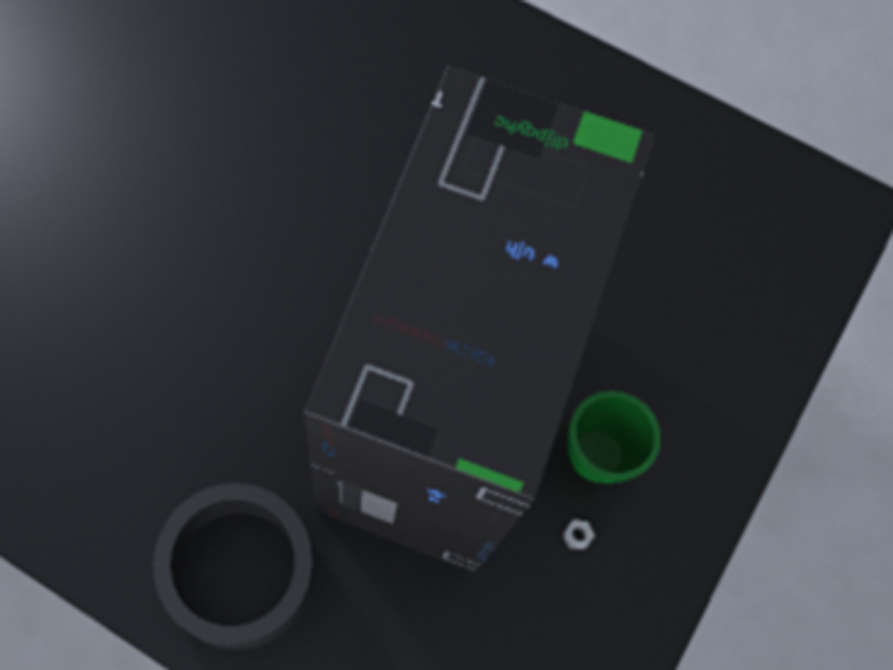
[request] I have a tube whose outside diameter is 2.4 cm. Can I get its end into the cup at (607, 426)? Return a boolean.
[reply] true
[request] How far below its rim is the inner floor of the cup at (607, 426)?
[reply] 5.2 cm
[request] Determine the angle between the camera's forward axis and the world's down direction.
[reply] 19 deg
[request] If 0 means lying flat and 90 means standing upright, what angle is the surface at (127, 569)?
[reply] 0 deg
